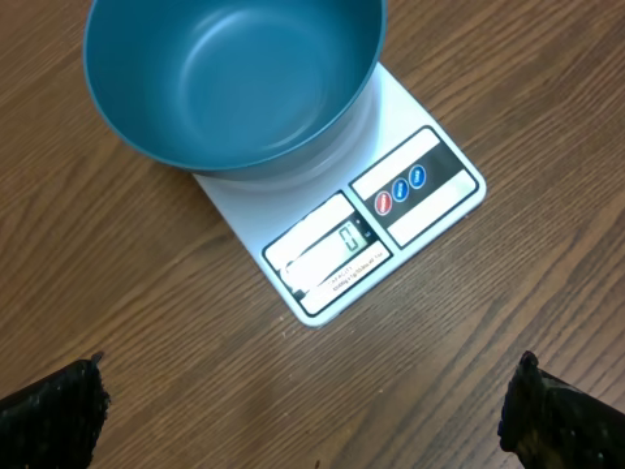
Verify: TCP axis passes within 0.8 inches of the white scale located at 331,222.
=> no
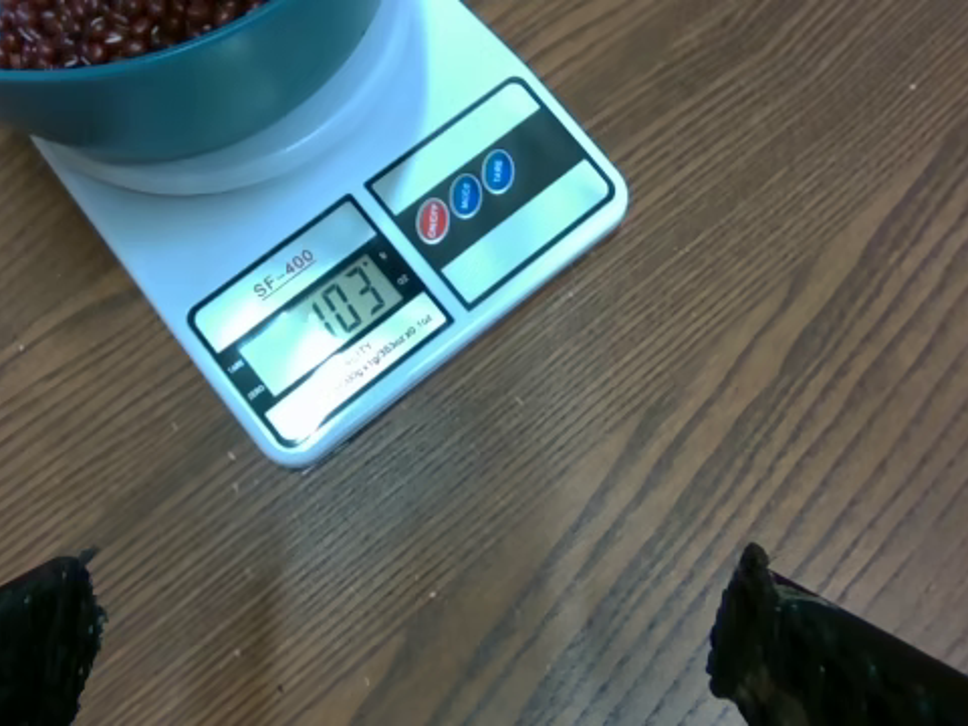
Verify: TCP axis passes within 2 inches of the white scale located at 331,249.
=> yes
